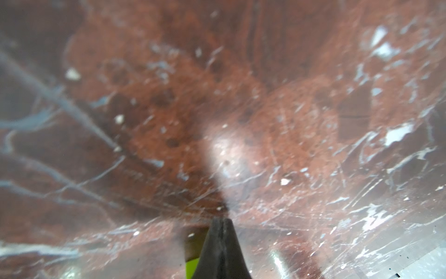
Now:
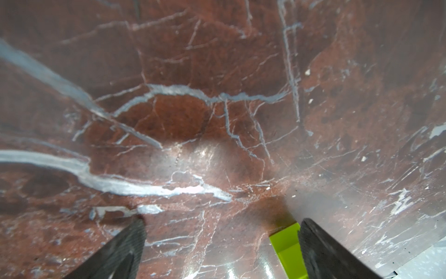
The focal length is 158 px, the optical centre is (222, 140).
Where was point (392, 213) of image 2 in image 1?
[365, 228]
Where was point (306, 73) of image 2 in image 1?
[71, 76]
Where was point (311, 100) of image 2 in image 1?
[119, 118]
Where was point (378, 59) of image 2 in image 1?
[222, 40]
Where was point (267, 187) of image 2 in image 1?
[135, 233]
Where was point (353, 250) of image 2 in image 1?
[327, 268]
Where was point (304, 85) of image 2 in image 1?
[83, 96]
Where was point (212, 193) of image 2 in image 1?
[36, 251]
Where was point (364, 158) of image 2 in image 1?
[284, 181]
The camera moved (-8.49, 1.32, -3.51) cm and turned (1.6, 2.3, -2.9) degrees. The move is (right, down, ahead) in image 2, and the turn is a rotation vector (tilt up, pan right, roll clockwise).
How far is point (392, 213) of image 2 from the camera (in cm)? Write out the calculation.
Same point in image 1: (365, 228)
Lens distortion: small
Without the rotation = (365, 228) rotated by (-1.6, -2.3, 2.9) degrees = (351, 238)
Disparity in x = 351 − 392 = -41 px
Pixels from centre = 351 − 222 = 129 px
Depth = (focal length × move right − pixels from centre × move ahead) ÷ disparity = (158 × (-8.49) − 129 × (-3.51)) ÷ (-41) = (-1341.42 − (-452.79)) ÷ (-41) = -888.63 ÷ (-41) = 21.7 cm
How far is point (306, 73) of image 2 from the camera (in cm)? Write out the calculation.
Same point in image 1: (71, 76)
Lens distortion: small, but non-square pixels can throw off triangulation
Depth ≈ 7.8 cm
